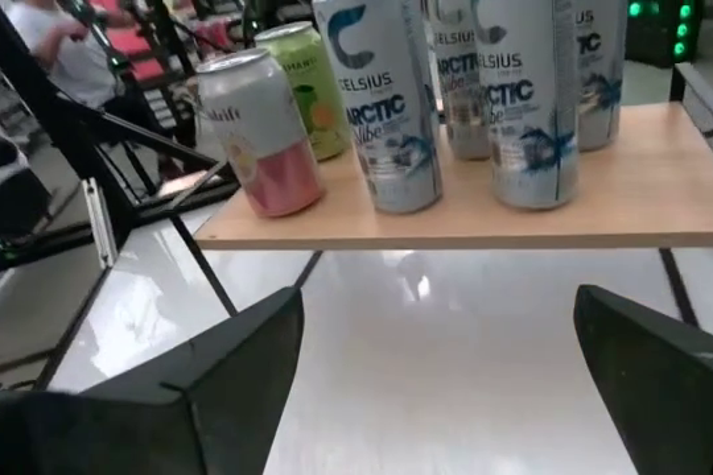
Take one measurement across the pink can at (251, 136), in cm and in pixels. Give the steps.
True size: about 6.1 cm
Edges: (223, 146), (302, 120)
Size in the image = sqrt((302 - 223)^2 + (146 - 120)^2) = 83 px
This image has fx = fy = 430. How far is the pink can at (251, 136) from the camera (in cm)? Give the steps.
Distance = focal length * true size / size in the image = 430 * 6.1 / 83 = 31.6 cm
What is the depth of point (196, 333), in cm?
49.1
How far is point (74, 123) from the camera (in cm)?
64.3
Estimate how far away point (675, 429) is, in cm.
7.6
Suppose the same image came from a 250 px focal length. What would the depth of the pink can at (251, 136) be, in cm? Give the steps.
Distance = focal length * true size / size in the image = 250 * 6.1 / 83 = 18.4 cm
